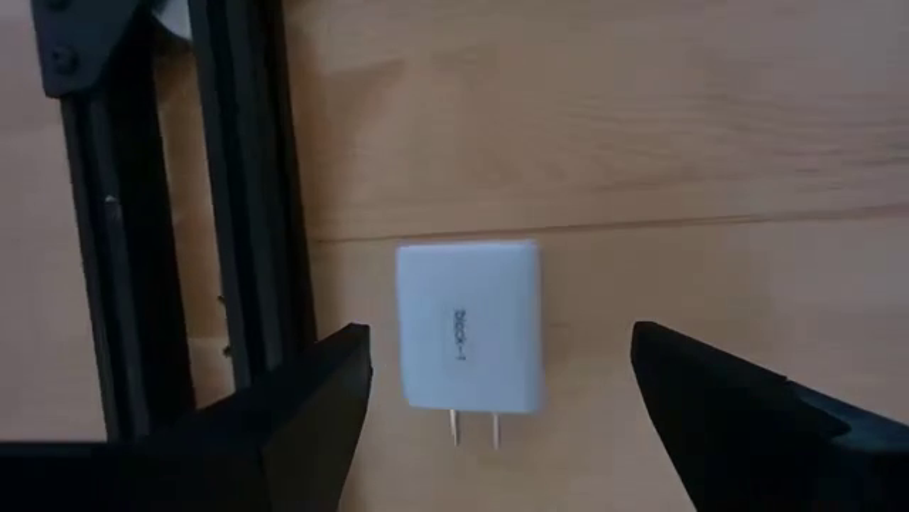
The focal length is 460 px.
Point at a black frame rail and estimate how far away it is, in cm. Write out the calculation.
Location: (243, 214)
Edge pixels: (212, 194), (298, 184)
Apparent span = sqrt((298 - 212)^2 + (194 - 184)^2) = 87 px
Real span ≈ 2.6 cm
Depth = focal length * real span / apparent span = 460 * 2.6 / 87 = 13.7 cm
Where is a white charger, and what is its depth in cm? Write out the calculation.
Location: (469, 327)
Edge pixels: (466, 243), (473, 412)
Apparent span = sqrt((473 - 466)^2 + (412 - 243)^2) = 169 px
Real span ≈ 4.5 cm
Depth = focal length * real span / apparent span = 460 * 4.5 / 169 = 12.2 cm
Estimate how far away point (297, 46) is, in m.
0.153
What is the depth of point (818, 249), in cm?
12.6
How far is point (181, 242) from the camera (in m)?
0.169
